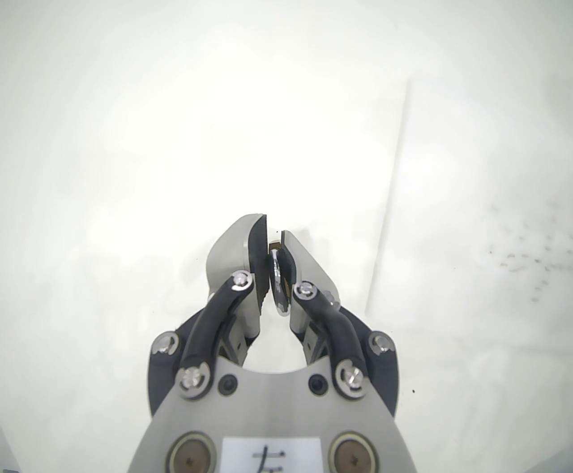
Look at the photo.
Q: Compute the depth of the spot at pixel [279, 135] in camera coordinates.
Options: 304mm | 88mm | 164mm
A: 164mm
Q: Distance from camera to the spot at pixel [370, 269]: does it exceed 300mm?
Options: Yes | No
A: No
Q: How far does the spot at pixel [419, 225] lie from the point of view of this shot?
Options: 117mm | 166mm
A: 166mm
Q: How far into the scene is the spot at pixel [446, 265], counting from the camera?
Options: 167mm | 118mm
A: 167mm
